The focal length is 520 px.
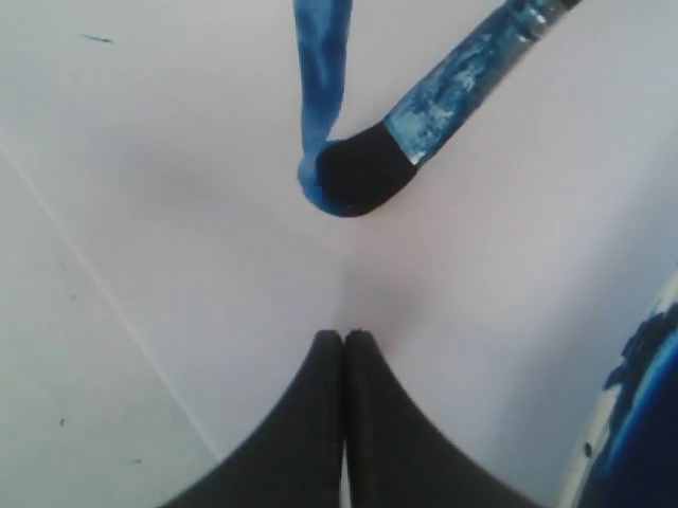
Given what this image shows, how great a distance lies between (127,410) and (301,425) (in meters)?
0.054

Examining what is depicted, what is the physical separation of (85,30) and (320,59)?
6.2 centimetres

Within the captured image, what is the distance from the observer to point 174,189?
0.425ft

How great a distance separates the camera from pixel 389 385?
91 mm

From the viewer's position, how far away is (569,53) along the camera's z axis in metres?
0.178

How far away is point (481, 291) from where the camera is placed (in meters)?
0.141

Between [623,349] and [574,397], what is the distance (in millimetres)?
22

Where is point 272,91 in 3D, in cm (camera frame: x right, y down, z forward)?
(-1.8, -3.8, 14.4)

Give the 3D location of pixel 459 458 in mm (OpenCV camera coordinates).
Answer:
(16, 31, 70)

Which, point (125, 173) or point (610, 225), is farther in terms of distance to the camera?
point (610, 225)

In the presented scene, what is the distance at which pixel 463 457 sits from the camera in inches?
2.79

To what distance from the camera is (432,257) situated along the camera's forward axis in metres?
0.141

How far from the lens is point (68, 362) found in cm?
11.4

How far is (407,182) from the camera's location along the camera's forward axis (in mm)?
146

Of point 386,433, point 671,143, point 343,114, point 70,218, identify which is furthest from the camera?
point 671,143

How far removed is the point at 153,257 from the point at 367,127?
0.068 metres

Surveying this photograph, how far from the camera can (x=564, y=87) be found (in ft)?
0.566

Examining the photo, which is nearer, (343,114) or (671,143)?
(343,114)

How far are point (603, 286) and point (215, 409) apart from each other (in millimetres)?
112

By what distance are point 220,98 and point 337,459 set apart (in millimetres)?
101

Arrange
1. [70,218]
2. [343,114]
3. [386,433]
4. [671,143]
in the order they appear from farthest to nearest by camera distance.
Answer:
[671,143], [343,114], [70,218], [386,433]

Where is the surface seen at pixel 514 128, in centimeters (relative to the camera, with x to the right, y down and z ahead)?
(5.5, -3.2, 16.2)

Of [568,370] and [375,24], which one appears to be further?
[375,24]
